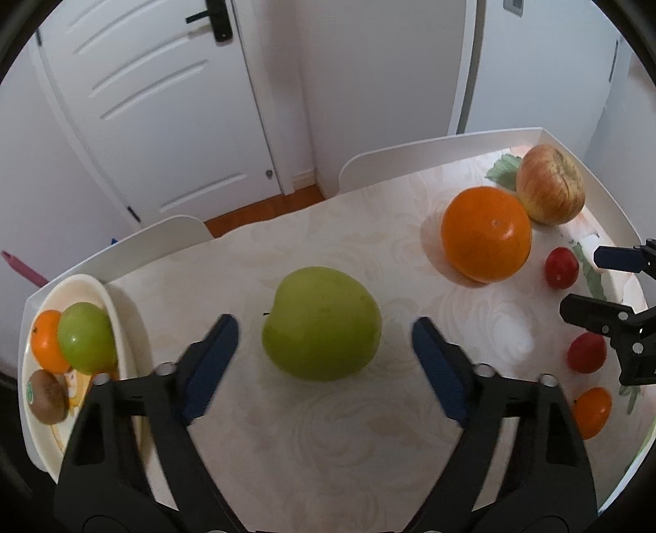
Does the large orange at (486, 233) appear closer to the camera than the green apple at (322, 324) in this picture?
No
What is the range offset of point (316, 186) behind point (291, 247)? Roughly is fine.
Approximately 44 inches
Which of point (133, 347) and point (222, 149) is at the greater distance from the camera?
Point (222, 149)
What's the distance between the green apple at (322, 324) and the large orange at (486, 233)? Roughly is fine.
Approximately 4 inches
Would you say point (320, 372) is behind point (300, 259), depth-wise, from the camera's view?
No
What depth does the camera see point (465, 322) at? Roughly is fine.
Approximately 5 inches
